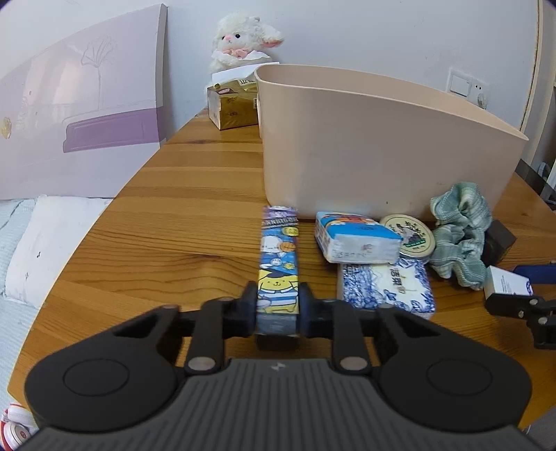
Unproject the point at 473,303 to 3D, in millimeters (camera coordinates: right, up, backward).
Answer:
(163, -64, -164)

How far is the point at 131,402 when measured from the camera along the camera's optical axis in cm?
4.1

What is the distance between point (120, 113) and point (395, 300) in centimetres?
73.4

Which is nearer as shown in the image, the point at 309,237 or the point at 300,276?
the point at 300,276

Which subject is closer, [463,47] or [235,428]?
[235,428]

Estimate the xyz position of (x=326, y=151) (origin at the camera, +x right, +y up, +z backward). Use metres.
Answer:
(0.034, 0.053, -0.176)

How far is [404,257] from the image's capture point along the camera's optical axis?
6.94 inches

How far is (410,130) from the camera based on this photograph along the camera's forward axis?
0.517ft

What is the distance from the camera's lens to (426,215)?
0.22m

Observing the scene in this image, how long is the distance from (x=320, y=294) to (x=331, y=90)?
0.14m

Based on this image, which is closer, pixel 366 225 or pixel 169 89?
pixel 366 225

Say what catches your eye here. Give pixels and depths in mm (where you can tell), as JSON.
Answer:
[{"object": "plush lamb", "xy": [243, 41], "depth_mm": 451}, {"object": "long cartoon-printed box", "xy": [280, 263], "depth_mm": 151}, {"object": "pillow", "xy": [45, 243]}, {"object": "gold box", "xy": [230, 104], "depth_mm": 394}, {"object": "beige bin", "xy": [365, 145], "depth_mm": 170}]

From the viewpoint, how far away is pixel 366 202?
0.21 metres

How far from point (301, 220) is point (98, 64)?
0.73 metres

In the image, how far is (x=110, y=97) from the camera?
1.740 feet

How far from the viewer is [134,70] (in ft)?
1.65

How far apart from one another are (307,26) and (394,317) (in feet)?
2.23

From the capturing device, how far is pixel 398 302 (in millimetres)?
142
